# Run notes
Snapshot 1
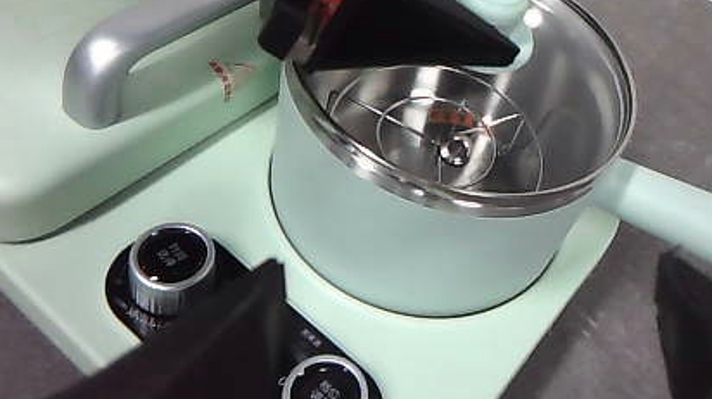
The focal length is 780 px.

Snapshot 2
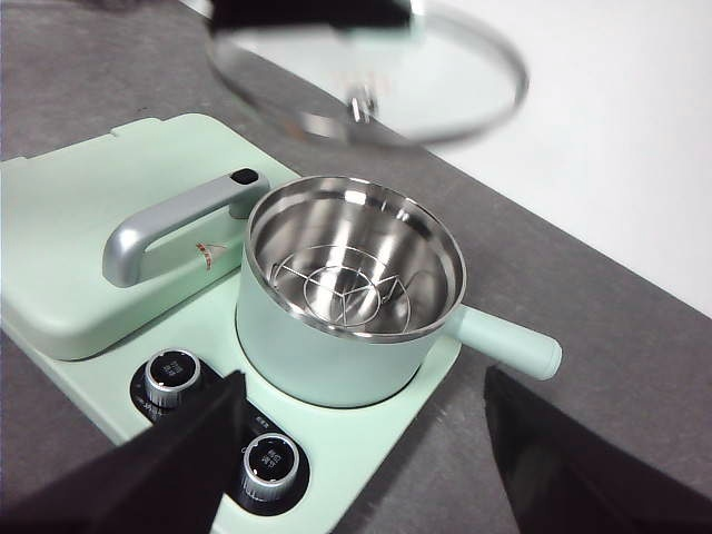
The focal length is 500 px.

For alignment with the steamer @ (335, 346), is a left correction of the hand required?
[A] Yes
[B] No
[A]
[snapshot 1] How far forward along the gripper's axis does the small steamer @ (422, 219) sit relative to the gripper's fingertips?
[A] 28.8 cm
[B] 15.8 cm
[B]
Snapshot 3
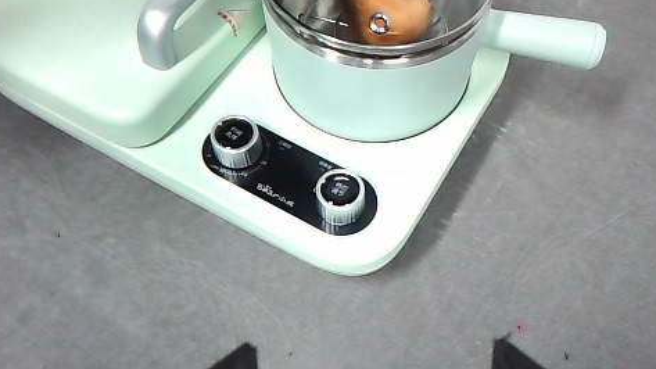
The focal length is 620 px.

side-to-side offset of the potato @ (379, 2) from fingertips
Right: 0.4 cm.
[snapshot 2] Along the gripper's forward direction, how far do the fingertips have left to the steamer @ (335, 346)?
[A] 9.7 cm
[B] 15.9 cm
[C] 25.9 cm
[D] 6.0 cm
[B]
